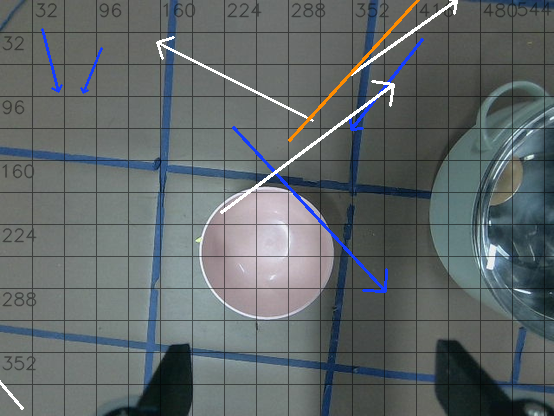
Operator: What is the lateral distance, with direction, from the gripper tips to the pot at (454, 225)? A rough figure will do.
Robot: 17 centimetres to the right
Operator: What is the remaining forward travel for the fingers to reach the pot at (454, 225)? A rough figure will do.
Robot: 26 centimetres
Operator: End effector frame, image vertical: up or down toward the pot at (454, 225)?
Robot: up
